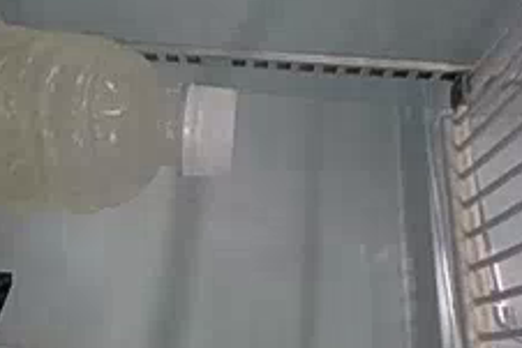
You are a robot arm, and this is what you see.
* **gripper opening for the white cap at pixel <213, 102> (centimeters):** 1.6
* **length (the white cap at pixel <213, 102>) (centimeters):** 2.8
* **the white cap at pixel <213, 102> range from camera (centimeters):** 16.0
